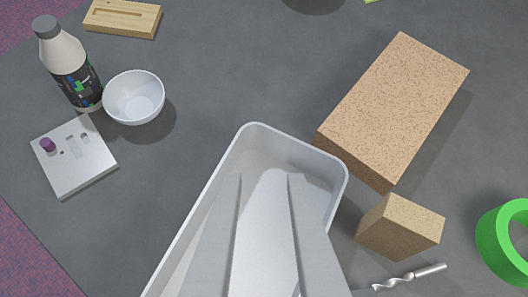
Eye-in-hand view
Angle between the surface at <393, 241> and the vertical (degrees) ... 0°
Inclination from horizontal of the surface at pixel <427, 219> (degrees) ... 0°
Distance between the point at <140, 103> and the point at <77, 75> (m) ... 0.111m
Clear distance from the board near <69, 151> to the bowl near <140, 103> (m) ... 0.031m
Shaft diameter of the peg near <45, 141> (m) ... 0.016m
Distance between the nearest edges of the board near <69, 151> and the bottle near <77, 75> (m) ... 0.006m
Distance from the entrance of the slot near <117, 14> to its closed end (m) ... 0.007m
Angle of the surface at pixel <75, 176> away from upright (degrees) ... 90°
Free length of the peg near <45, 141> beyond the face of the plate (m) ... 0.019m
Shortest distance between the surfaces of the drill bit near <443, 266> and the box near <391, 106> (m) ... 0.103m
